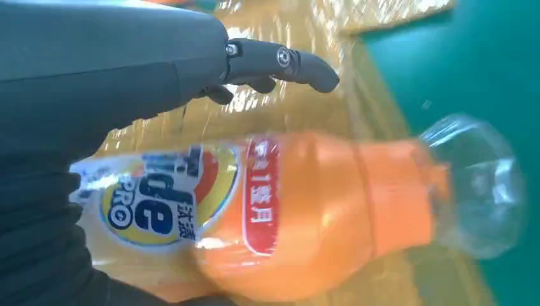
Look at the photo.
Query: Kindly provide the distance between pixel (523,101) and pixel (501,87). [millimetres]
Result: Approximately 18 mm.
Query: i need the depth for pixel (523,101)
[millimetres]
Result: Roughly 194 mm.
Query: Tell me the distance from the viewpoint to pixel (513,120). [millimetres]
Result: I'd say 189 mm.
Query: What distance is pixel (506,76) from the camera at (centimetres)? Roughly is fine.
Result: 21 cm from the camera.
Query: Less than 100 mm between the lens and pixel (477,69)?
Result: nope
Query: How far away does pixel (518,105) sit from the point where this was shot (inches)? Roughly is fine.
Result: Looks like 8 in.
